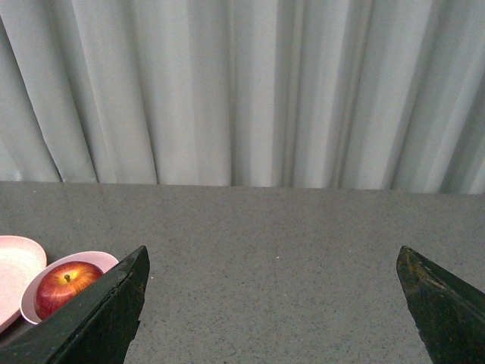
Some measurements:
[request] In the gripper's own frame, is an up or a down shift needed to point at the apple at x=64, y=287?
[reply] down
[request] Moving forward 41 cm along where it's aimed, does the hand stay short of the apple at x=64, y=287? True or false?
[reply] false
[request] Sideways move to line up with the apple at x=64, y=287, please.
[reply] 22.5 cm to the left
